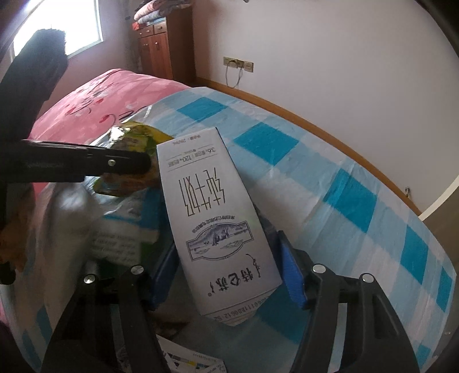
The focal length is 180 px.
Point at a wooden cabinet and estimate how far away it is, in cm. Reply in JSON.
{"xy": [161, 49], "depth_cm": 133.1}
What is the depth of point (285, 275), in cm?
8.8
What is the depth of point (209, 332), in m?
0.088
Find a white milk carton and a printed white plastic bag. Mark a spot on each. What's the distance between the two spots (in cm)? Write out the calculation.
White milk carton: pixel (212, 218), depth ≈ 10.4 cm
Printed white plastic bag: pixel (120, 238), depth ≈ 9.7 cm
Offset across the image ≈ 6.3 cm
Depth offset = 10.4 − 9.7 = 0.7 cm
Total distance = √(offset across the image² + depth offset²) = √(6.3² + 0.7²) = 6.3 cm
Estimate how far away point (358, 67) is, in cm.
62.7
